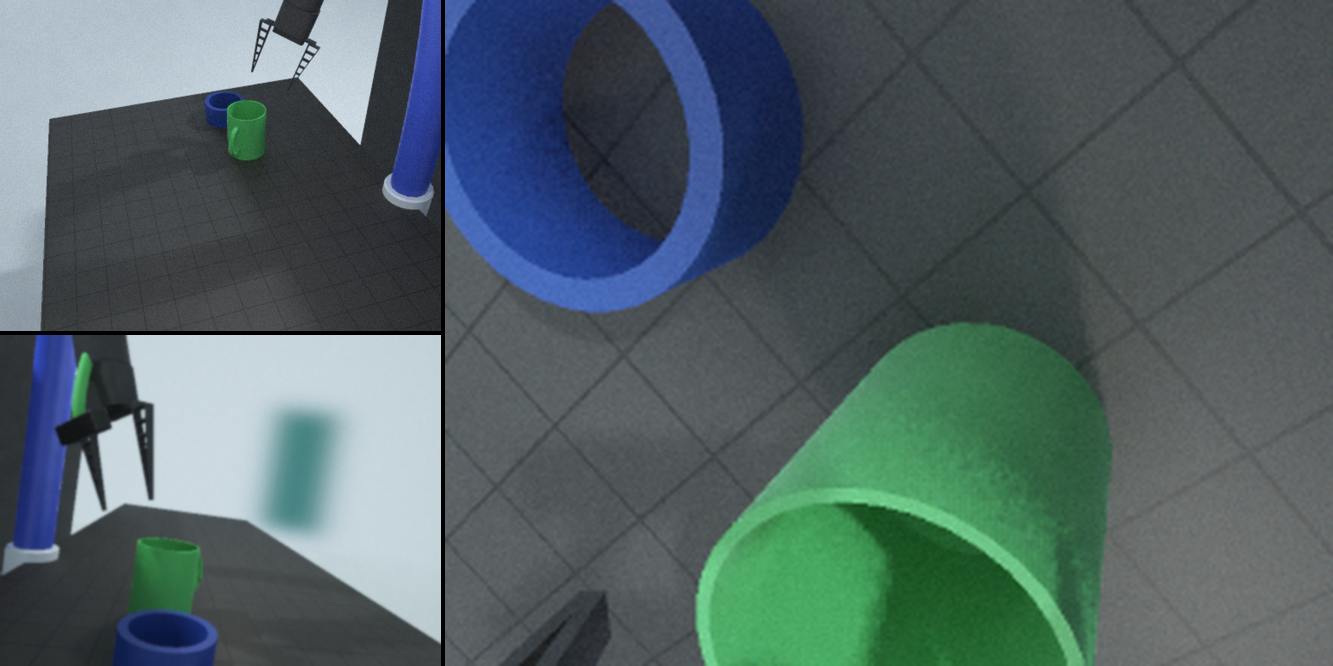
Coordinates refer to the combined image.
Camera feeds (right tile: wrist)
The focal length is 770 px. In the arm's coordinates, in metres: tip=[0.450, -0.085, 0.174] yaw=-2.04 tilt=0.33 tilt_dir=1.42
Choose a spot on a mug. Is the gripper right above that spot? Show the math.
Mug: at (911, 610)
Spot straight below the gripper: (1078, 279)
Offset right in the image ≈ -0.039 m
Offset up in the image ≈ -0.094 m
Image right, in the arm's axes = (cos(yaw), sin(yaw)) = (cos(-2.04), sin(-2.04)) = (-0.452, -0.892)
Image up, in the arm's axes = (-sin(yaw), cos(yaw)) = (0.892, -0.452)
Move = offset right × image right + offset up × image up = -0.039 × (-0.452, -0.892) + (-0.094) × (0.892, -0.452) = (-0.066, 0.077) m
Goal = tip + move = (0.450, -0.085) + (-0.066, 0.077) = (0.384, -0.008) m
Length of the move = √((-0.066)² + 0.077²) = 0.101 m
Lined up (within 0.02 m)? 0.101 ≥ 0.02, so no
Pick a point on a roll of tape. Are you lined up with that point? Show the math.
Roll of tape: at (519, 130)
Spot straight below the gripper: (1078, 279)
Offset right in the image ≈ -0.167 m
Offset up in the image ≈ 0.041 m
Image right, in the arm's axes = (cos(yaw), sin(yaw)) = (cos(-2.04), sin(-2.04)) = (-0.452, -0.892)
Image up, in the arm's axes = (-sin(yaw), cos(yaw)) = (0.892, -0.452)
Move = offset right × image right + offset up × image up = -0.167 × (-0.452, -0.892) + 0.041 × (0.892, -0.452) = (0.112, 0.130) m
Goal = tip + move = (0.450, -0.085) + (0.112, 0.130) = (0.562, 0.045) m
Length of the move = √(0.112² + 0.130²) = 0.172 m
Lined up (within 0.02 m)? 0.172 ≥ 0.02, so no
